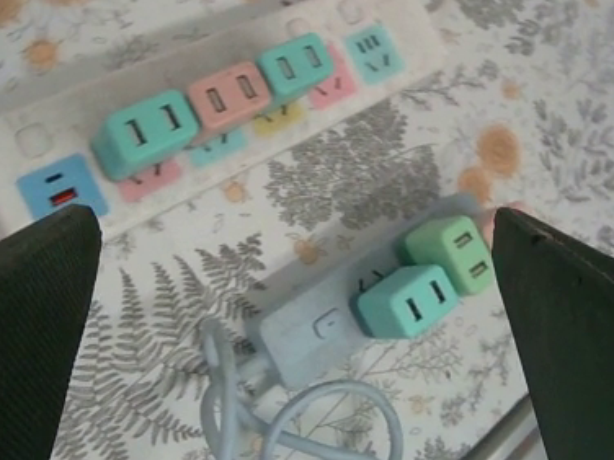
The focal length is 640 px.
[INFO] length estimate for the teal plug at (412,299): 2.1 inches
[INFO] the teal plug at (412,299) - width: 1.3 inches
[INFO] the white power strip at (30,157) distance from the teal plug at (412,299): 8.1 inches
